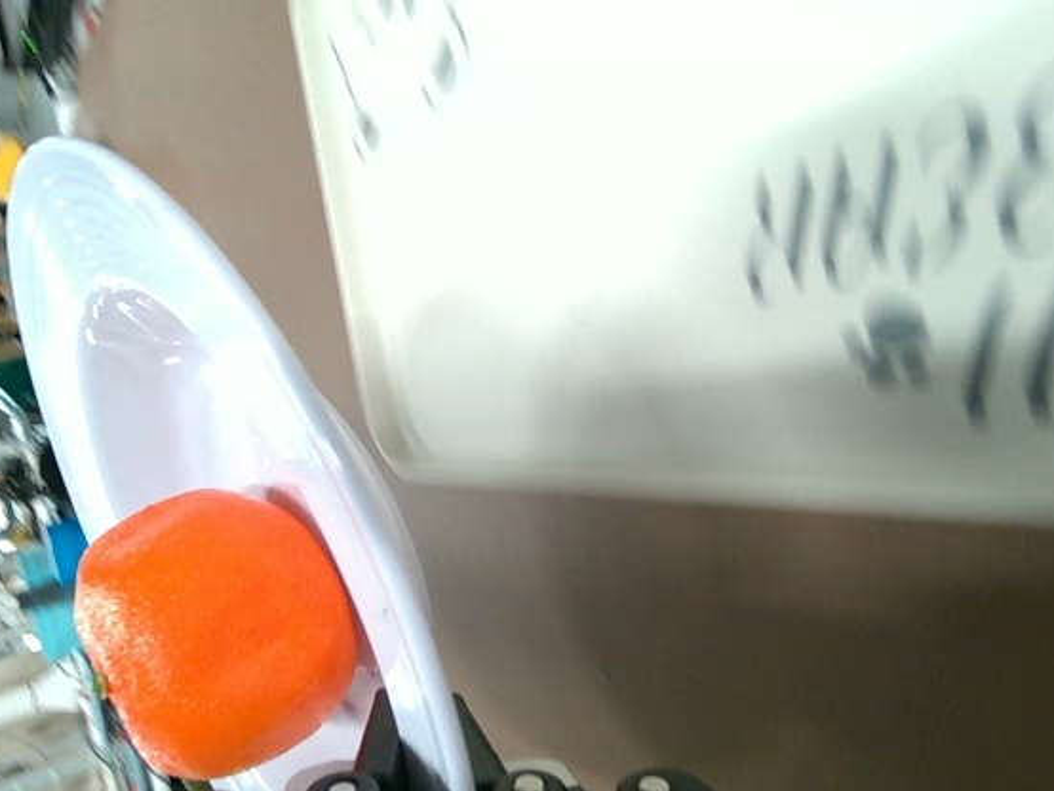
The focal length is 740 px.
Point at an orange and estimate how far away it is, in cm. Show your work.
Pixel: (214, 609)
Endpoints: (158, 505), (281, 751)
Apparent size = sqrt((281 - 158)^2 + (751 - 505)^2) = 275 px
Real size ≈ 6.3 cm
Distance from the camera = focal length * real size / apparent size = 740 * 6.3 / 275 = 17.0 cm
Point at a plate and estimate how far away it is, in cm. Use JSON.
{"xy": [172, 385], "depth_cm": 20.4}
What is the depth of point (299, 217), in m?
0.452
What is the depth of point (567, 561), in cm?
30.0
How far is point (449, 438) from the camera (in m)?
0.349
